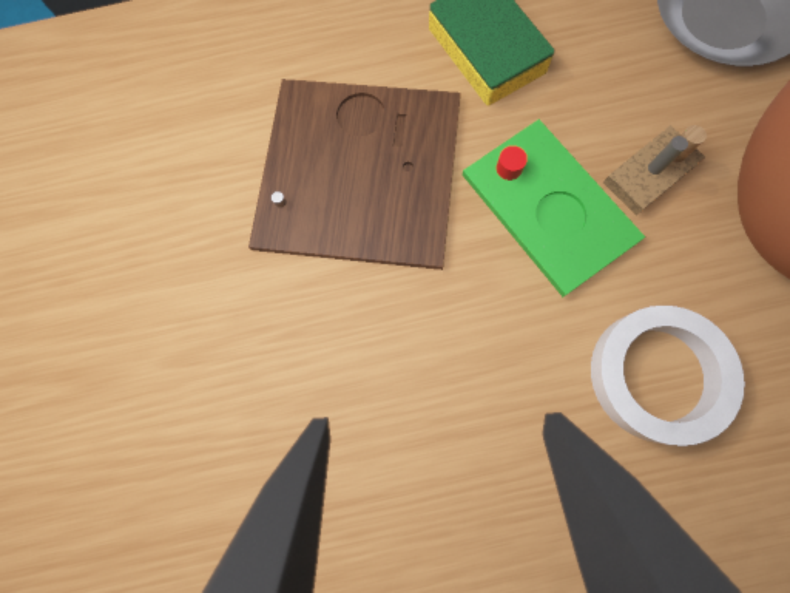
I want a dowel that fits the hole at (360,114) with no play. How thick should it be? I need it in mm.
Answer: 48 mm
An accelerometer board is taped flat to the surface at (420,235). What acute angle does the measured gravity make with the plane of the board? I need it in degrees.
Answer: 90°
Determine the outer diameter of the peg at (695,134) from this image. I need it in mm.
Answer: 17 mm
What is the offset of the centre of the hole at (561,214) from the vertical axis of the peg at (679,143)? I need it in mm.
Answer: 95 mm
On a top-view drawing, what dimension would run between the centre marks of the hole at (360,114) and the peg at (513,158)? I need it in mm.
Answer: 152 mm
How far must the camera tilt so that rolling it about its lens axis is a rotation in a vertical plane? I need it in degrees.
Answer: 76°
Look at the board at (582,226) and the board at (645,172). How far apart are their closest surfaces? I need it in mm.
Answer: 10 mm
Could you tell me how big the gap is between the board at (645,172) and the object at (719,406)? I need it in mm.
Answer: 89 mm
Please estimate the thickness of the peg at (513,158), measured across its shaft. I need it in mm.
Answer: 24 mm
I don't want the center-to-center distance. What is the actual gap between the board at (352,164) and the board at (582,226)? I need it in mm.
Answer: 9 mm
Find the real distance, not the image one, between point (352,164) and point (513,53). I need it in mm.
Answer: 181 mm
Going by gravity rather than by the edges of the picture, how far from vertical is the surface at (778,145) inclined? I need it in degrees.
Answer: 3°
